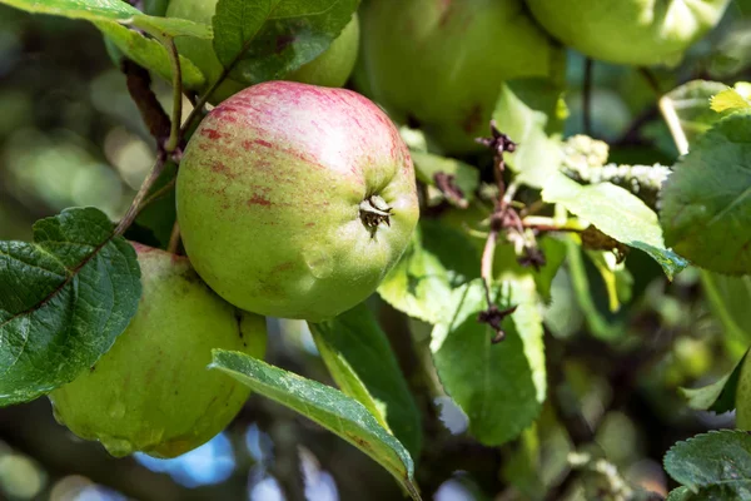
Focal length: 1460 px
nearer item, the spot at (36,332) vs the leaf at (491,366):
the spot at (36,332)
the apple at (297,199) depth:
42.5 cm
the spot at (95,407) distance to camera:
44.6 cm
